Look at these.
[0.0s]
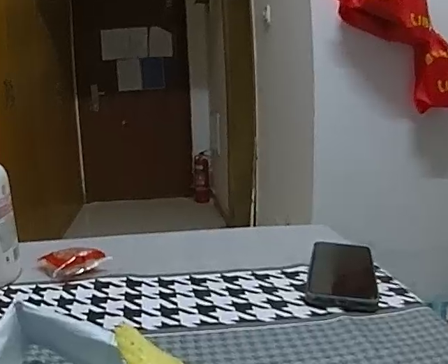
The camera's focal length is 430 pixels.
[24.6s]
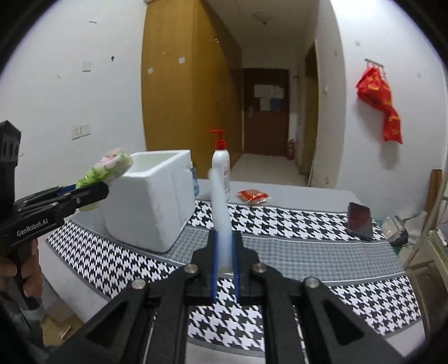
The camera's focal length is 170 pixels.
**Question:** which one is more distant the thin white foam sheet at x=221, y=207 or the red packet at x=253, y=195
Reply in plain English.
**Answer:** The red packet is farther.

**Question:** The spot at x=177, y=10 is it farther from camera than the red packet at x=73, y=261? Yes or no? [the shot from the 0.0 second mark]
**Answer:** Yes.

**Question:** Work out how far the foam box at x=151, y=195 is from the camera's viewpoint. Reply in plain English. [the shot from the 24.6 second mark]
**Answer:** Somewhere near 0.25 metres.

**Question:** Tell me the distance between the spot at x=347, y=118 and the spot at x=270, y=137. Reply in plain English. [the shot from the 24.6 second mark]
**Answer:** About 2.81 metres apart.

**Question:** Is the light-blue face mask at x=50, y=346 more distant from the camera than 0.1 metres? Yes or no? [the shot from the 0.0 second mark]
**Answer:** Yes.

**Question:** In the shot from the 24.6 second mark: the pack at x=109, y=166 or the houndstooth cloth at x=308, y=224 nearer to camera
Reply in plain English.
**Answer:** It's the pack.

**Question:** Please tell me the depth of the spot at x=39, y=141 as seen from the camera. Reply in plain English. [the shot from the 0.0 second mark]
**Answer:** Around 2.55 metres.

